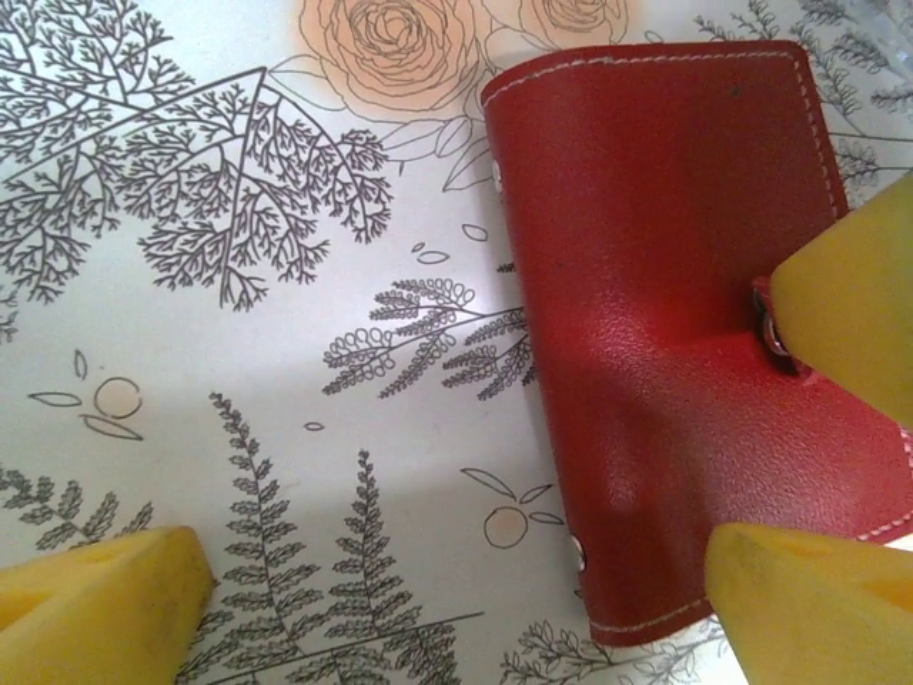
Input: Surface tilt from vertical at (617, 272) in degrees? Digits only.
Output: 86
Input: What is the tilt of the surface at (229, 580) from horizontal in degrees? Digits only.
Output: 0
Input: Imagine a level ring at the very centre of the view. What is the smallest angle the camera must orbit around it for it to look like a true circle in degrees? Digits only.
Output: 13
